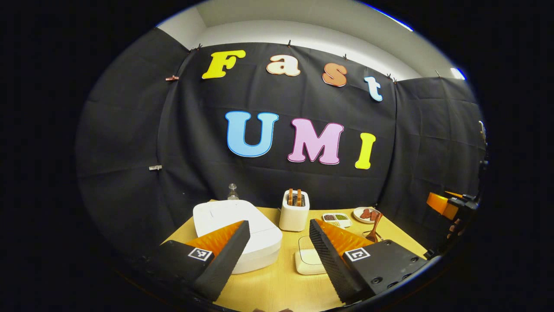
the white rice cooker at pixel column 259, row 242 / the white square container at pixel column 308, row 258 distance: 25.7 cm.
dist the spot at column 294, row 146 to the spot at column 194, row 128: 65.7 cm.
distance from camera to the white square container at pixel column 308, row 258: 37.3 cm.
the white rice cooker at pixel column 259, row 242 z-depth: 28.0 cm.
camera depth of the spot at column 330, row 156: 81.8 cm.
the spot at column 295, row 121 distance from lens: 80.7 cm.
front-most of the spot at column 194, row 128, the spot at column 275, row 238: The spot at column 275, row 238.
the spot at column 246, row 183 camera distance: 83.9 cm.
